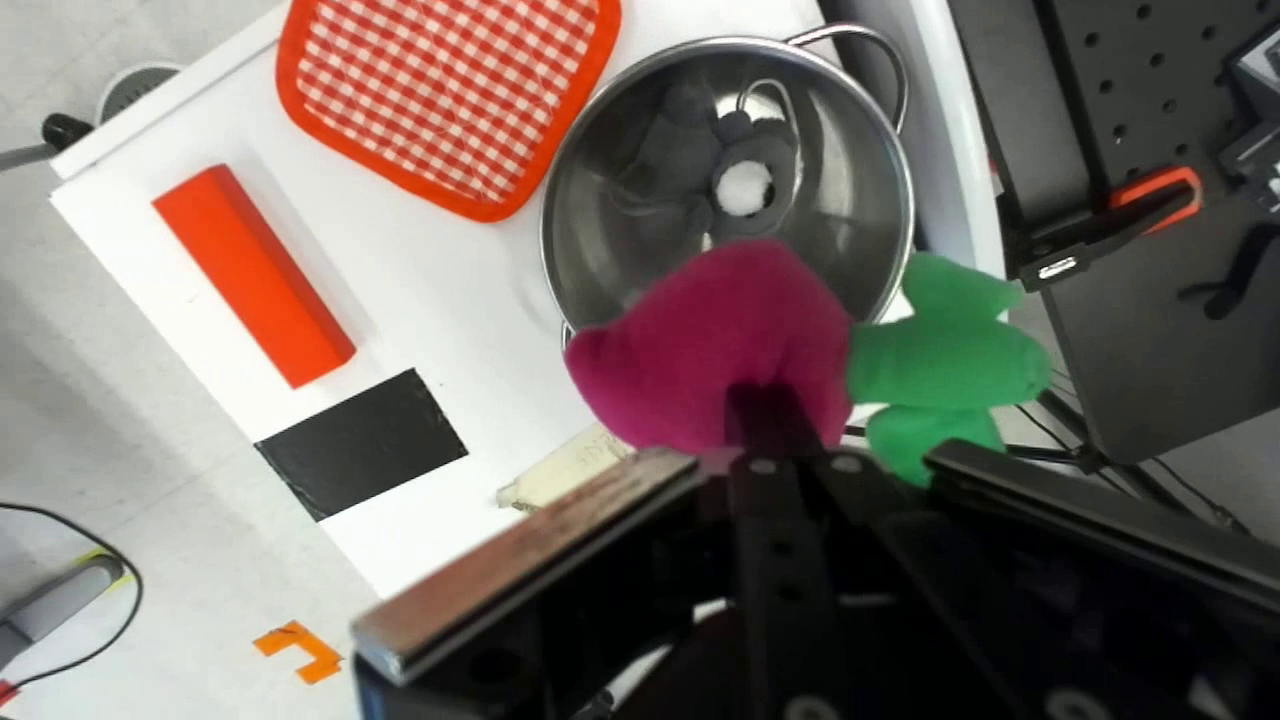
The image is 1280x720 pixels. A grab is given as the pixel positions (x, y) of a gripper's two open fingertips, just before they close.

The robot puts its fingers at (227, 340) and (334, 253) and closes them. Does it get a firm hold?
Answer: Yes

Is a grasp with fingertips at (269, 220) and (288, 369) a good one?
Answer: No

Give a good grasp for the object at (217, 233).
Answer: [[218, 304], [313, 252]]

